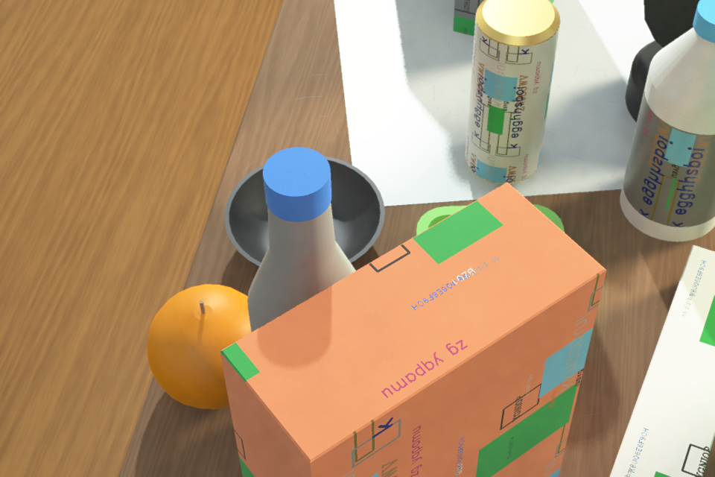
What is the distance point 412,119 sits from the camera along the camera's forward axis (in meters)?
0.88

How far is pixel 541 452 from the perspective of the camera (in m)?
0.63

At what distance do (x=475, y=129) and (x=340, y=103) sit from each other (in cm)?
12.9

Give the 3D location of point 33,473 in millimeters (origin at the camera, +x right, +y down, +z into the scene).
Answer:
(-435, 316, 1593)

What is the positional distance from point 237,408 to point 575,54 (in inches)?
19.68

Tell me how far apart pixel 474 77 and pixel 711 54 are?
153mm

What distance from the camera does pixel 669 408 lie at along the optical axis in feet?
2.19

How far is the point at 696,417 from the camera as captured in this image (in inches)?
26.15

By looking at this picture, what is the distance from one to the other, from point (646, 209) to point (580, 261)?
0.27 m

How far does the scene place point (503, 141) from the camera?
0.80 m

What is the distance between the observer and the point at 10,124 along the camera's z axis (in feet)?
6.64

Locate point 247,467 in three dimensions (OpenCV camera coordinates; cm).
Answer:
(-5.3, 11.0, 56.7)

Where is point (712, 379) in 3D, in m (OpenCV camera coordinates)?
(0.204, 0.081, 0.680)

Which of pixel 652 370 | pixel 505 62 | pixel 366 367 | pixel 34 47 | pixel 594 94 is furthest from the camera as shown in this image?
pixel 34 47

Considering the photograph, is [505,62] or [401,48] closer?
[505,62]

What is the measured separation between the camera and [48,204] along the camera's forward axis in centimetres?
190.5

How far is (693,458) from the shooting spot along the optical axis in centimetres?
64.8

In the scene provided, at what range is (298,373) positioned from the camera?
0.49 metres

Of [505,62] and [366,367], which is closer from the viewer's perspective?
[366,367]

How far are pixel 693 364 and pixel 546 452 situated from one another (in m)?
0.12

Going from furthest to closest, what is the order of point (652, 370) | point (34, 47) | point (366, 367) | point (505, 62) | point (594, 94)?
1. point (34, 47)
2. point (594, 94)
3. point (505, 62)
4. point (652, 370)
5. point (366, 367)

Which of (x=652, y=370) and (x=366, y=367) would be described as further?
(x=652, y=370)

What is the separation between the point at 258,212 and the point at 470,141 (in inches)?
6.05
